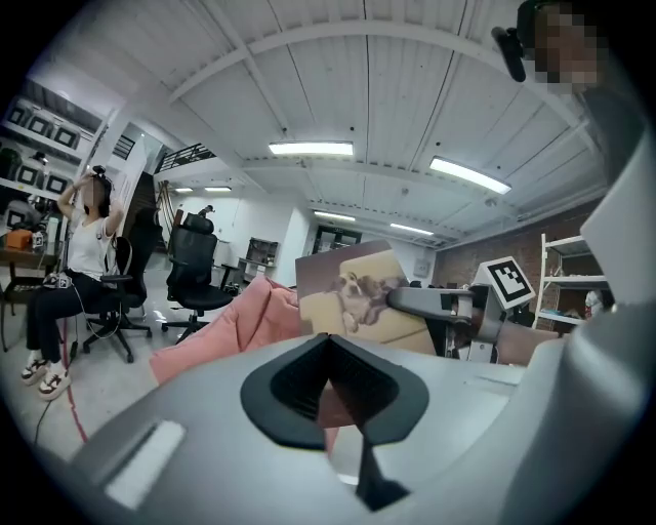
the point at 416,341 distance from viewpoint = 0.16 meters.
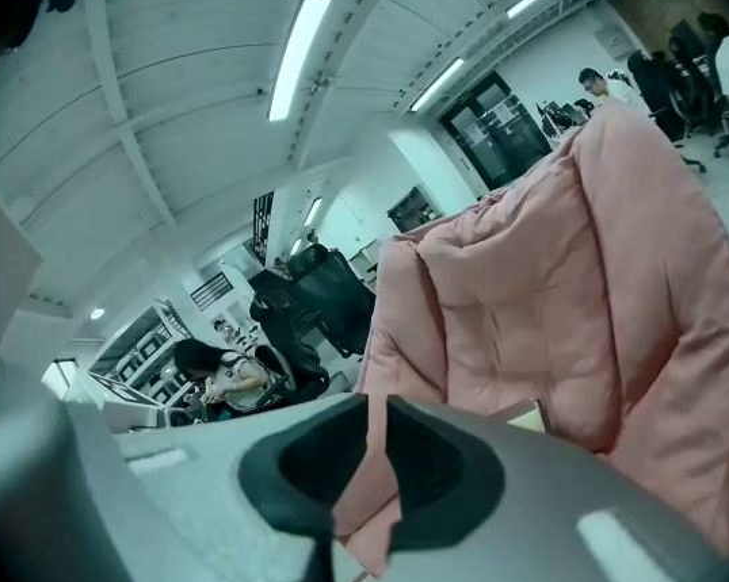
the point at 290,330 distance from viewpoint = 1.48 meters.
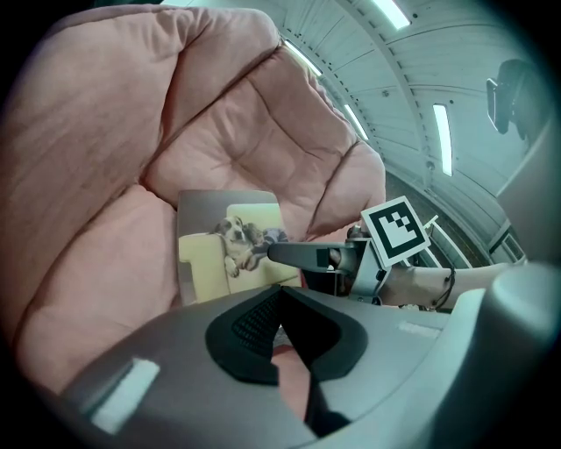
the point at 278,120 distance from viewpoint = 0.26 meters.
